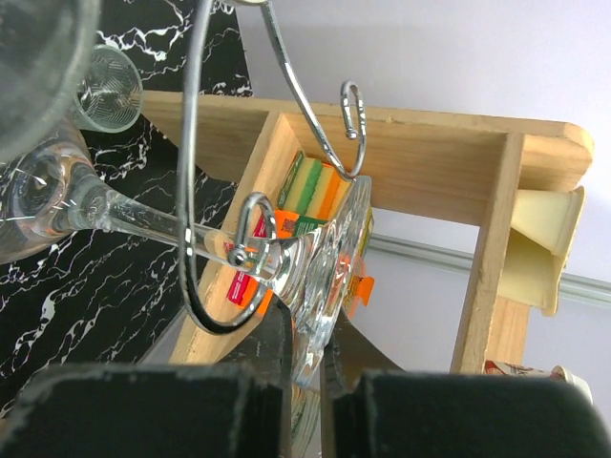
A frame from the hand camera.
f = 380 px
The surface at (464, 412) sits 0.030 meters from the camera.
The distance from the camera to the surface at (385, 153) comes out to 0.375 meters.
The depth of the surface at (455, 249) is 0.719 meters.
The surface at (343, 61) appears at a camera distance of 0.573 meters.
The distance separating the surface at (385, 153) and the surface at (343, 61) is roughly 0.272 meters.
